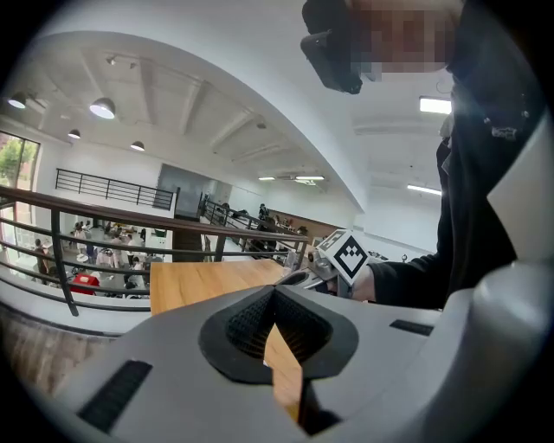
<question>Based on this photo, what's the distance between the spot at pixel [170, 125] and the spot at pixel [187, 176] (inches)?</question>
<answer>86.5 in</answer>
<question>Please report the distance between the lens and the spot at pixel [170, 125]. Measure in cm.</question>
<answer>336.6 cm</answer>
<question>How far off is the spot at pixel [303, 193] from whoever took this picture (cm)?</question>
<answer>572.3 cm</answer>
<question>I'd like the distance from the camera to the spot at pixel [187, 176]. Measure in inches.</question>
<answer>195.7 in</answer>
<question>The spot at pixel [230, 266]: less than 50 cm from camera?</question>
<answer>no</answer>
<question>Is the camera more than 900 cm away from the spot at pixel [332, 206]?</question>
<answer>no</answer>
